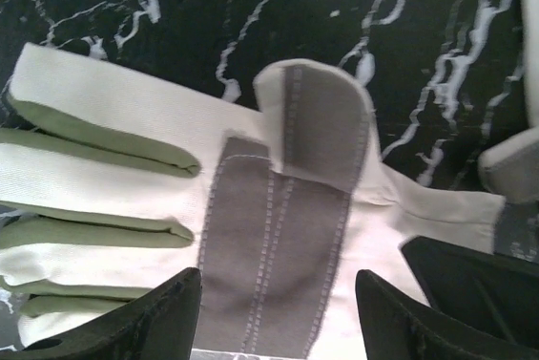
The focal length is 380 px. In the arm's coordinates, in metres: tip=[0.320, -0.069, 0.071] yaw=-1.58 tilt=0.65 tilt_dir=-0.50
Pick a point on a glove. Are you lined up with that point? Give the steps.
Glove: pixel (278, 199)
Going straight down, the gripper lands at: (245, 236)
Offset right in the picture ≈ 0.018 m
Offset up in the picture ≈ 0.019 m
Picture right, in the arm's axes = (cos(yaw), sin(yaw)) = (cos(-1.58), sin(-1.58)) = (-0.009, -1.000)
Picture up, in the arm's axes = (-sin(yaw), cos(yaw)) = (1.000, -0.009)
Move = offset right · picture right + offset up · picture up = 0.018 · (-0.009, -1.000) + 0.019 · (1.000, -0.009) = (0.019, -0.018) m
Target = tip + move = (0.320, -0.069) + (0.019, -0.018) = (0.339, -0.087) m
Length of the move = √(0.019² + (-0.018)²) = 0.026 m
Lined up (within 0.02 m)? 0.026 ≥ 0.02, so no
